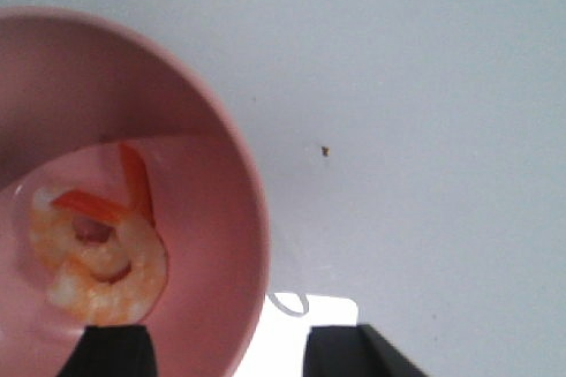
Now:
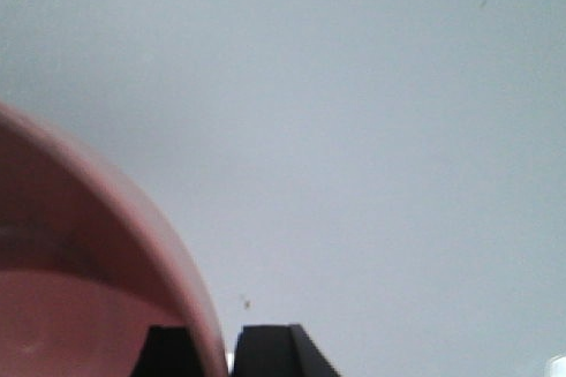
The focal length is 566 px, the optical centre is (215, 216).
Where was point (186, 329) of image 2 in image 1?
on the gripper
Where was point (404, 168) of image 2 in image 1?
out of view
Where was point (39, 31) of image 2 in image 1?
out of view
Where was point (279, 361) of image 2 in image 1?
on the gripper
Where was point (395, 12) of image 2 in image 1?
out of view
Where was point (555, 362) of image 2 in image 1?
out of view
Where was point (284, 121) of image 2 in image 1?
out of view
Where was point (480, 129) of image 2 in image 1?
out of view
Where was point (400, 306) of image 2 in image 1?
[565, 147]
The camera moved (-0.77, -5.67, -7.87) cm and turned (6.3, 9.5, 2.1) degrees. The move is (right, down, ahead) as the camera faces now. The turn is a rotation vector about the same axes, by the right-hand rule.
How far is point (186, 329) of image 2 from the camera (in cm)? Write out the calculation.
Match in image 1: it moves with the camera, so can't triangulate
Depth ~ 10.7 cm
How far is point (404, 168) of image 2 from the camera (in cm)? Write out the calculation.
Match in image 1: out of view, so can't triangulate
Depth ~ 32.9 cm
